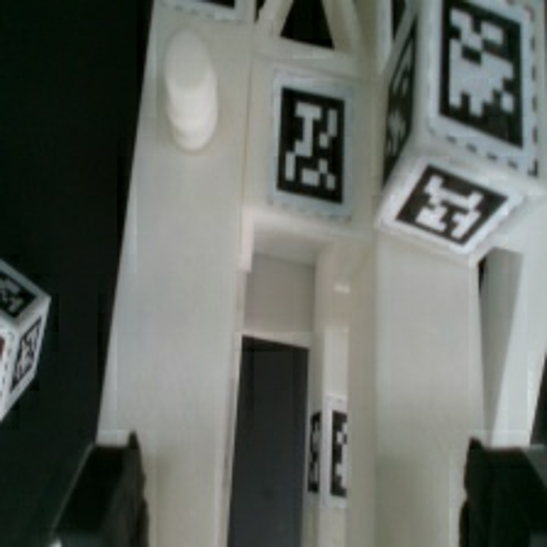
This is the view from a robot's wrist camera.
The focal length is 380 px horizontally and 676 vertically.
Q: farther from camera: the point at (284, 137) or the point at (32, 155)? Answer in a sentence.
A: The point at (32, 155) lies farther out.
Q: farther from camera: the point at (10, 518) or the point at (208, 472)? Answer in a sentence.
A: The point at (10, 518) lies farther out.
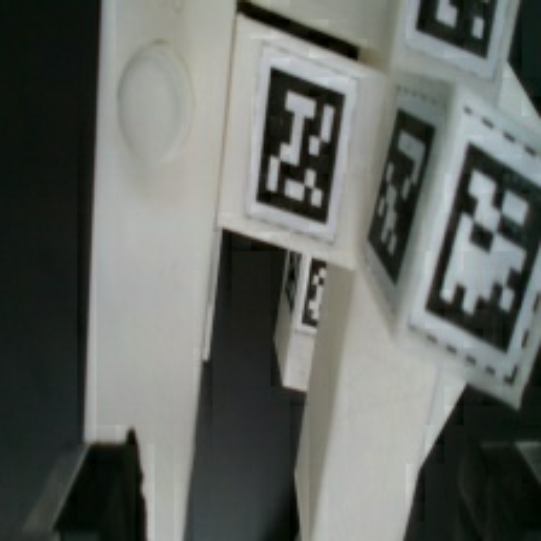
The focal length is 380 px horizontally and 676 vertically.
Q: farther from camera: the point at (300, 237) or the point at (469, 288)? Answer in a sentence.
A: The point at (300, 237) lies farther out.
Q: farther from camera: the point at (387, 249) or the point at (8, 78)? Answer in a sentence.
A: The point at (8, 78) lies farther out.
